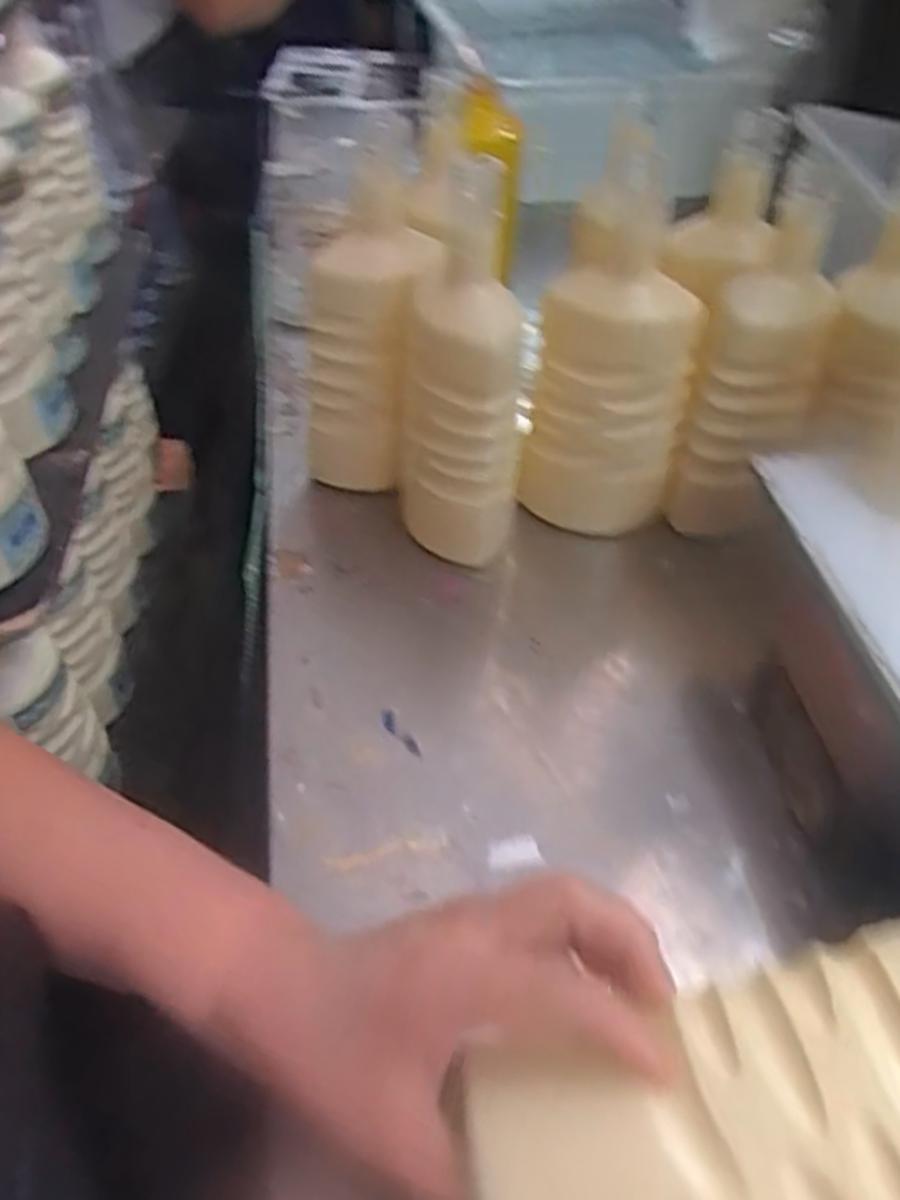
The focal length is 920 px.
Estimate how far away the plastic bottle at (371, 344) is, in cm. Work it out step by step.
Endpoints: (394, 166), (329, 488)
Actual size ≈ 22.2 cm
Size in the image = sqrt((394 - 329)^2 + (488 - 166)^2) = 328 px
Distance = focal length * actual size / size in the image = 920 * 22.2 / 328 = 62.3 cm
